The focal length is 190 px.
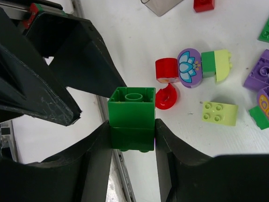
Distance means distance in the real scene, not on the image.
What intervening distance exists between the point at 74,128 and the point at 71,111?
447 mm

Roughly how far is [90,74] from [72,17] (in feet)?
0.164

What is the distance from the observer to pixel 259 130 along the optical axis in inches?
10.58

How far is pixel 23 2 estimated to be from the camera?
132mm

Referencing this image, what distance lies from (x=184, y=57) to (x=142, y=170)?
24.3 centimetres

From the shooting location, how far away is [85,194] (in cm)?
7.3

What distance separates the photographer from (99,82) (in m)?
0.167

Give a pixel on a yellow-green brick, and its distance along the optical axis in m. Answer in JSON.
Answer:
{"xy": [219, 112], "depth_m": 0.268}

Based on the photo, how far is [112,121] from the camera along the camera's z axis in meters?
0.127

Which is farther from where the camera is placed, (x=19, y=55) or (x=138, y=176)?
(x=138, y=176)

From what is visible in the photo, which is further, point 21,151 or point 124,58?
point 21,151

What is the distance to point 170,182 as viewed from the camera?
6.7 centimetres

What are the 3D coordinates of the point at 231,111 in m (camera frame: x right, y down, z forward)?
(0.142, 0.016, 0.264)

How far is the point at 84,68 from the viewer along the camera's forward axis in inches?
6.73

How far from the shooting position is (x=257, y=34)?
0.902ft

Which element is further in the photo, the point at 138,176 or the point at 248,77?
the point at 138,176

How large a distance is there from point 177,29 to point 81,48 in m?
0.246

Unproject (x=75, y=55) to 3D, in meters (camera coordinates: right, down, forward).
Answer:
(-0.054, -0.042, 0.172)
